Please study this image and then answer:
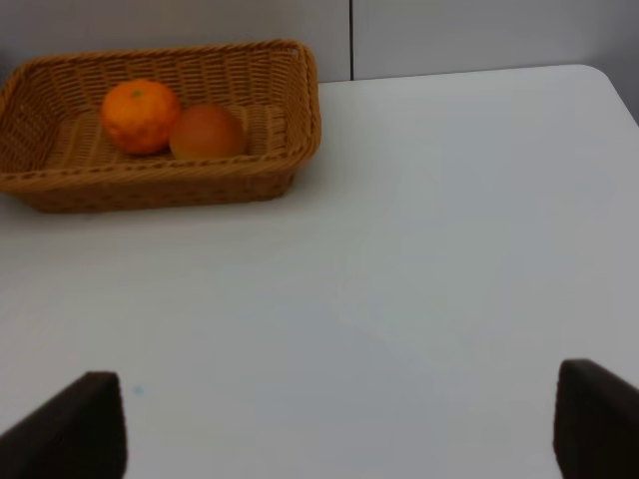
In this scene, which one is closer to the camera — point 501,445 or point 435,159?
point 501,445

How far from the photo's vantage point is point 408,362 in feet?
1.400

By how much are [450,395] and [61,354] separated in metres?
0.285

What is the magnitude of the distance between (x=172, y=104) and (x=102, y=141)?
0.094 meters

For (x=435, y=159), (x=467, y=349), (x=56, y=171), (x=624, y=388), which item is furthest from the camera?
(x=435, y=159)

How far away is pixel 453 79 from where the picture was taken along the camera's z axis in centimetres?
66.8

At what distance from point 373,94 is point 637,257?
31.6 centimetres

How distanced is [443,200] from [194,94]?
283 millimetres

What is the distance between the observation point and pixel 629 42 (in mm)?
652

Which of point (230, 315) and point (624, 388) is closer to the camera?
point (624, 388)

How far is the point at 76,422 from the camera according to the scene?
3.94 inches

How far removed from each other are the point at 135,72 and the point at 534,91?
0.415 meters

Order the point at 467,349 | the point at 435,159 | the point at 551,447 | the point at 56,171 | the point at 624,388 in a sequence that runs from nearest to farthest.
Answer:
the point at 624,388
the point at 551,447
the point at 467,349
the point at 56,171
the point at 435,159

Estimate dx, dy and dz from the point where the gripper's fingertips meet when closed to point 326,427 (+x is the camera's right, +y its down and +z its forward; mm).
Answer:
(1, 90, 278)

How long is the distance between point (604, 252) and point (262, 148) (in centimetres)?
31.8

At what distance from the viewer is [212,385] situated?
0.425m

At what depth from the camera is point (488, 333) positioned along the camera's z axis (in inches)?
17.28

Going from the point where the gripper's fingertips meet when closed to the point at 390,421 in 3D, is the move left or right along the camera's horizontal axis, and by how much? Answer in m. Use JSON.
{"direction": "right", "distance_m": 0.043}

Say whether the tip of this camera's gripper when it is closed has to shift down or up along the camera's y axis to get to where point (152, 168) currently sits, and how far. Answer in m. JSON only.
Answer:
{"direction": "up", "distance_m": 0.092}

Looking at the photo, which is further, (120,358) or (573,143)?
(573,143)

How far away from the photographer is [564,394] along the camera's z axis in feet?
0.373

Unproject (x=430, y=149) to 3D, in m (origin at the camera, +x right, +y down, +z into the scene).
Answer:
(0.110, -0.093, 0.588)

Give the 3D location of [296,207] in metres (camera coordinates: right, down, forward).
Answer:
(-0.020, -0.033, 0.545)

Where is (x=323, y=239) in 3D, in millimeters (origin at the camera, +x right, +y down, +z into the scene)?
(5, -4, 515)

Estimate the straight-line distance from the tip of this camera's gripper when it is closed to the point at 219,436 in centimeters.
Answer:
30.4

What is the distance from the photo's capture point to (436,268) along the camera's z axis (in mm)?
483

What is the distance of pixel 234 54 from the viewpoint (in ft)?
1.999
